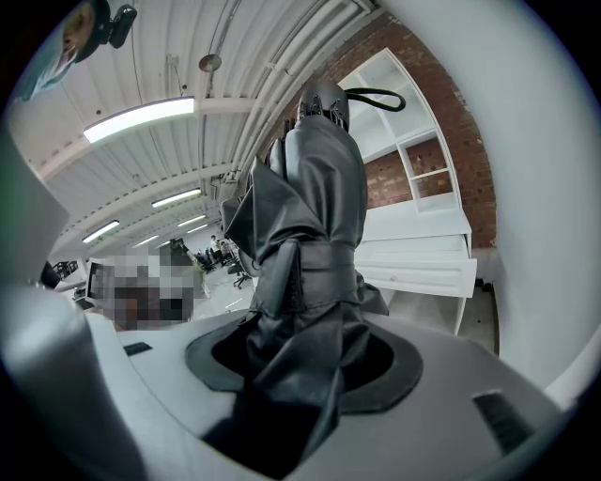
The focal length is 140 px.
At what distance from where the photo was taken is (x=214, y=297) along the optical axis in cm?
273.6

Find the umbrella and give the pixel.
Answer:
[305,254]

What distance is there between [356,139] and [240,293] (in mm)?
2995

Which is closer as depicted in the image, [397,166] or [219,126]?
[397,166]

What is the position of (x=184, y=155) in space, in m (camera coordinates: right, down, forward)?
(-2.298, -1.637, 2.058)

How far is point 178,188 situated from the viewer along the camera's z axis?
286.7 centimetres

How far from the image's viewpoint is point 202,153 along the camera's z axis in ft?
7.604

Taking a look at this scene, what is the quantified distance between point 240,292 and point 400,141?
3128 mm

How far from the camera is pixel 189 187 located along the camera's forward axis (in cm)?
308.3

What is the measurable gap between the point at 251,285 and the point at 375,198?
2.687 metres

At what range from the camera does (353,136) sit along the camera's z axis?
113.0 centimetres

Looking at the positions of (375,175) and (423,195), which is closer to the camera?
(423,195)

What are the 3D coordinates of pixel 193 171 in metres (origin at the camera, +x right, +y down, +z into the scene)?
(-2.534, -1.587, 2.662)

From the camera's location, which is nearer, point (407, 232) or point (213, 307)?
point (407, 232)

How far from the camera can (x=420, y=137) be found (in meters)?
0.627

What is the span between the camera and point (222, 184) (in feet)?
11.618

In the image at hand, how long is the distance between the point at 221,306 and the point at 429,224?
3025mm

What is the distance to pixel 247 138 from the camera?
2.004 metres
